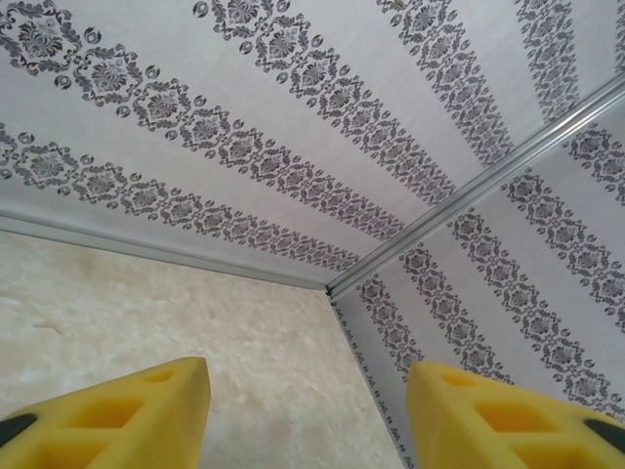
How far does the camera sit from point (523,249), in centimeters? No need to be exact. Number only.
76
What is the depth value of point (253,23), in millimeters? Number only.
384
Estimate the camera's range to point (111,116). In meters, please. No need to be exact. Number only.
0.41
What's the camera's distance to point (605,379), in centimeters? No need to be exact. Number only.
65
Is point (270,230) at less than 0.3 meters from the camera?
No
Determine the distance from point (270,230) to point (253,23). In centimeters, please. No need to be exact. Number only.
37
